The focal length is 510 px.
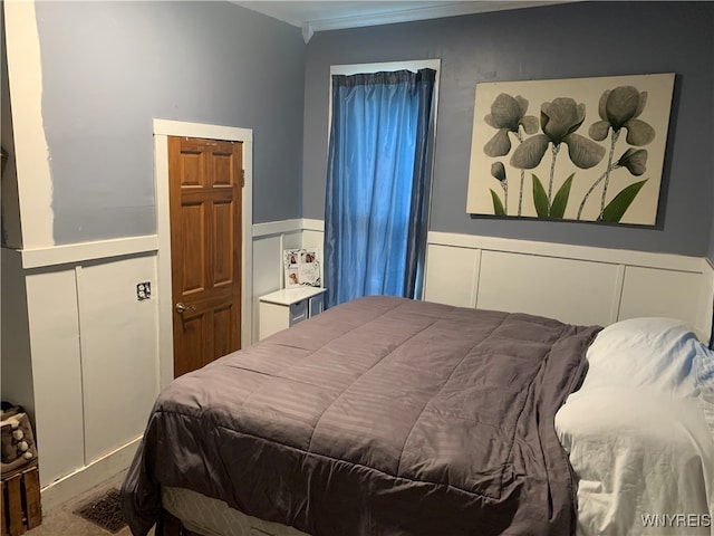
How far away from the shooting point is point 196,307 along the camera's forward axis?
3.06 metres

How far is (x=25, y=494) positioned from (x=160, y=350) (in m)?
0.90

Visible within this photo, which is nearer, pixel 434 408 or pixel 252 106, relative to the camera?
pixel 434 408

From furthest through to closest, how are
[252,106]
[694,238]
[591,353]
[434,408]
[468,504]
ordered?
[252,106], [694,238], [591,353], [434,408], [468,504]

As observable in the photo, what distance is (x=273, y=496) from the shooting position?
1607 mm

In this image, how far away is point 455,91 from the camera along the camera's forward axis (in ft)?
10.9

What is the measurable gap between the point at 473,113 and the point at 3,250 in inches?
105

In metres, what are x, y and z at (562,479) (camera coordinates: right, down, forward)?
(0.54, 0.56, 1.35)

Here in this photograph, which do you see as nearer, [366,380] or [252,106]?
[366,380]

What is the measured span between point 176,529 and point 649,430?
1.64 meters

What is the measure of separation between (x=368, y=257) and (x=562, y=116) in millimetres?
1546

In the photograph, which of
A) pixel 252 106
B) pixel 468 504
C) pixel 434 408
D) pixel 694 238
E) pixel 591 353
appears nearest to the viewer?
pixel 468 504

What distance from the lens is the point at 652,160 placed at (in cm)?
282

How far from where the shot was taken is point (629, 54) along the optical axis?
283 centimetres

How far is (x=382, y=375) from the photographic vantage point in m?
1.93

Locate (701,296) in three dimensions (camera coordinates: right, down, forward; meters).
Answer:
(1.85, 0.15, 2.74)

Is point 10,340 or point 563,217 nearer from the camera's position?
point 10,340

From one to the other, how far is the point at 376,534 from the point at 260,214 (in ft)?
8.06

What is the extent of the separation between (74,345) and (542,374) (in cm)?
205

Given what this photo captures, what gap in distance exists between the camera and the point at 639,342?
1850 millimetres

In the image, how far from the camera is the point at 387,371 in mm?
1979

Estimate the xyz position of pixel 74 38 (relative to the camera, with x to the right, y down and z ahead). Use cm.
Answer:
(-123, -100, 222)

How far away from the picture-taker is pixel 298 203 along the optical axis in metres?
3.91
